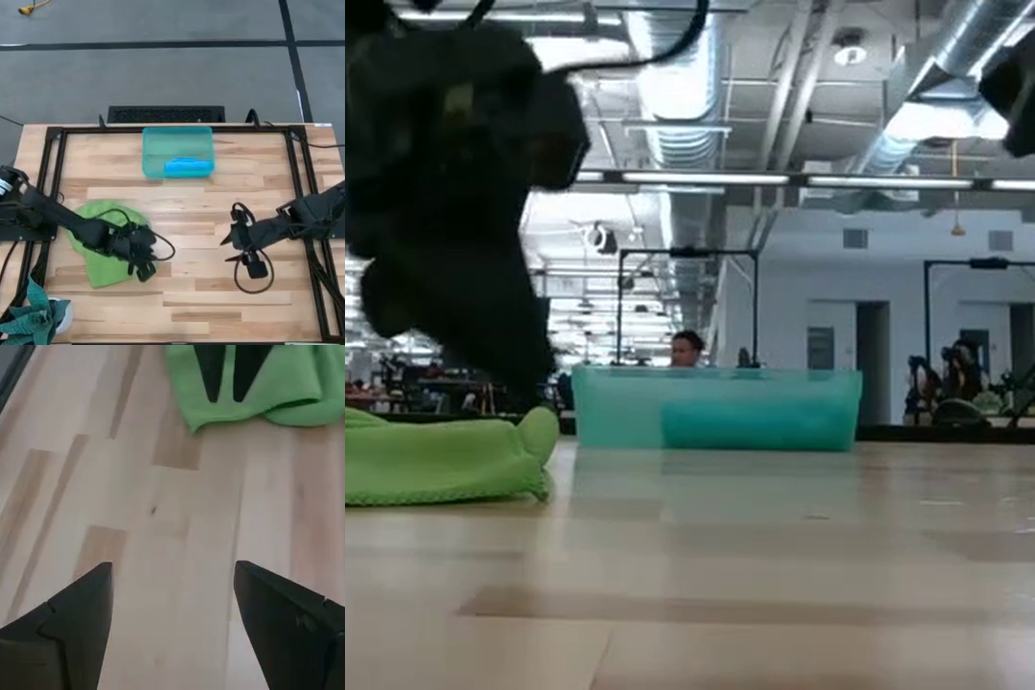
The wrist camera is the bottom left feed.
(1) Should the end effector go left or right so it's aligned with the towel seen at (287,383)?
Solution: Right.
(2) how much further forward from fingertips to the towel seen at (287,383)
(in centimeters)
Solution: 24.1 centimeters.
